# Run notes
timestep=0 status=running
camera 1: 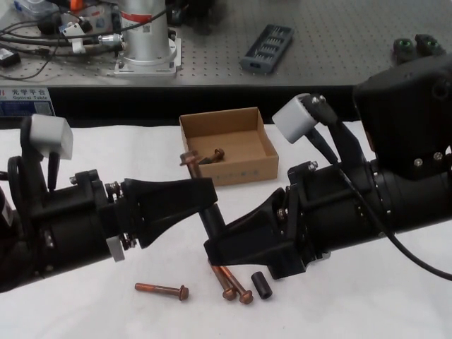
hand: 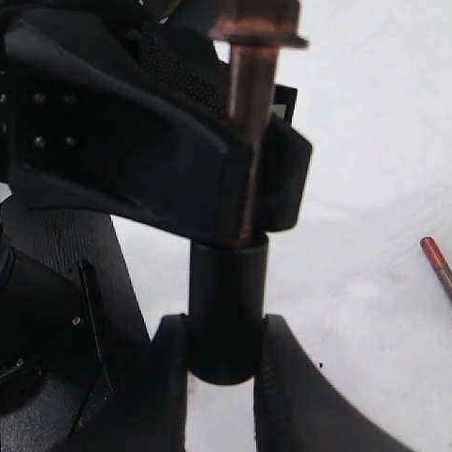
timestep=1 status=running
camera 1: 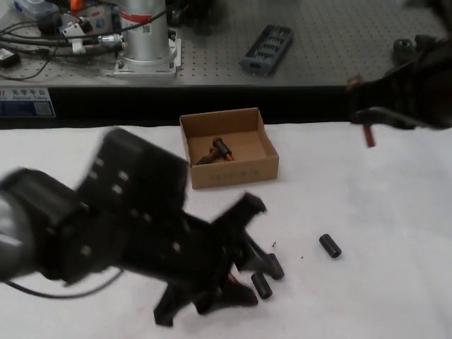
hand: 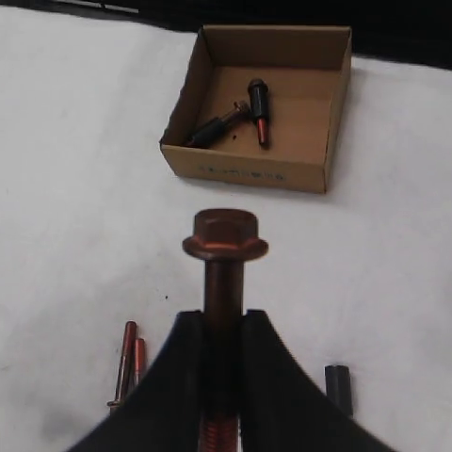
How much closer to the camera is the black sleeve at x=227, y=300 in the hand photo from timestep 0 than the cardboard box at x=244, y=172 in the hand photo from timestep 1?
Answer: 322 mm
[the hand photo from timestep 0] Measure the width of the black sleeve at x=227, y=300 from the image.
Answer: 17 mm
